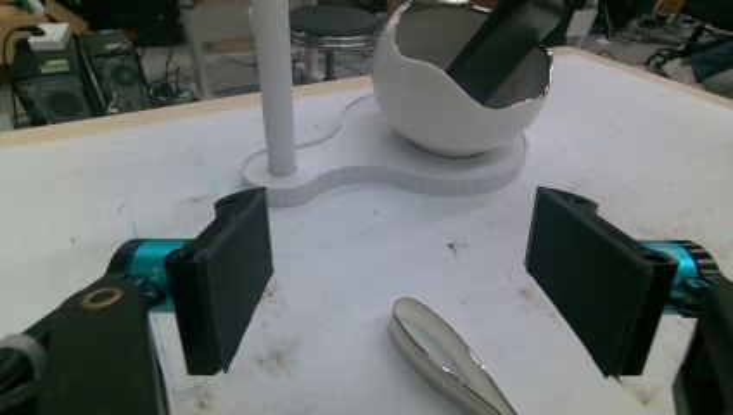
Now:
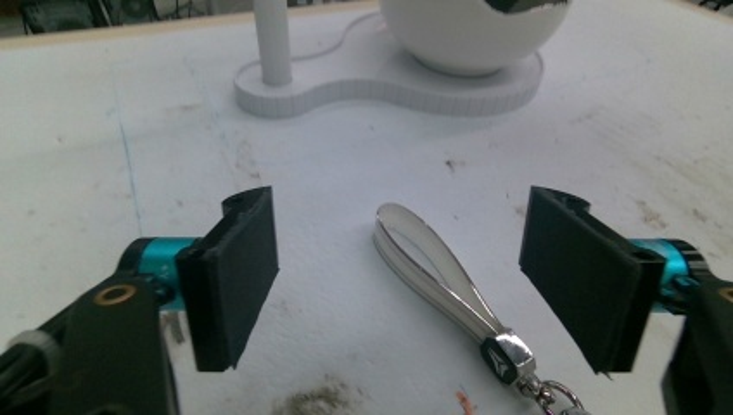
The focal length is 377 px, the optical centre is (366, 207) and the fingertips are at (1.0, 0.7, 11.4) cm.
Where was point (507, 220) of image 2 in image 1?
[512, 303]
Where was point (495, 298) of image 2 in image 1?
[511, 388]
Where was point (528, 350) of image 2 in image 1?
out of view
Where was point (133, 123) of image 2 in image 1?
[145, 219]
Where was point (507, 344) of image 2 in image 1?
out of view
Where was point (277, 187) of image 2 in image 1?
[291, 280]
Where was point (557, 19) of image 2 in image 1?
[538, 107]
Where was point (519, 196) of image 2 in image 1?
[520, 274]
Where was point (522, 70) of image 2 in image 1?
[509, 147]
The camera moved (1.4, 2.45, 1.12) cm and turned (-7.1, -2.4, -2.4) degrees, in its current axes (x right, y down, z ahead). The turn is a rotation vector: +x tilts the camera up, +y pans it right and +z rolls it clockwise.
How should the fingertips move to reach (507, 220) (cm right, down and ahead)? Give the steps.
In image 1: (512, 303)
Lens distortion: small
Corrected for the turn = (512, 303) rotated by (7.1, 2.4, 2.4) degrees = (523, 262)
Parallax in y = 262 - 220 = 42 px
Pixels from centre = 262 - 207 = 55 px
Depth = (focal length · move down - pixels from centre · move ahead) / parallax = (377 · 2.45 - 55 · 1.12) / 42 = (923.65 - 61.6) / 42 = 862.05 / 42 = 20.5 cm
Right of the camera = (x - centre x) · depth / focal length = (507 - 366) · 20.5 / 377 = 7.7 cm
Down from the camera = (y - centre y) · depth / focal length = (220 - 207) · 20.5 / 377 = 0.7 cm
Offset = (right, down, depth) - fingertips = (7.7, 0.7, 20.5) - (1.0, 0.7, 11.4) = (6.7, 0.0, 9.1) cm
Would closing now pinch that exact spot? no
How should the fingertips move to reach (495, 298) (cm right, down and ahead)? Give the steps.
In image 1: (511, 388)
Lens distortion: small
Corrected for the turn = (511, 388) rotated by (7.1, 2.4, 2.4) degrees = (515, 342)
Parallax in y = 342 - 298 = 44 px
Pixels from centre = 342 - 207 = 135 px
Depth = (focal length · move down - pixels from centre · move ahead) / parallax = (377 · 2.45 - 135 · 1.12) / 44 = (923.65 - 151.2) / 44 = 772.45 / 44 = 17.6 cm
Right of the camera = (x - centre x) · depth / focal length = (495 - 366) · 17.6 / 377 = 6.0 cm
Down from the camera = (y - centre y) · depth / focal length = (298 - 207) · 17.6 / 377 = 4.2 cm
Offset = (right, down, depth) - fingertips = (6.0, 4.2, 17.6) - (1.0, 0.7, 11.4) = (5.0, 3.5, 6.2) cm
Would closing now pinch that exact spot? no
